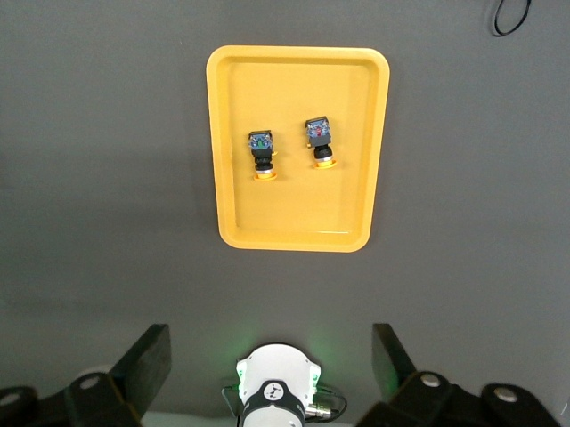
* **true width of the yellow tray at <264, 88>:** 10 inches
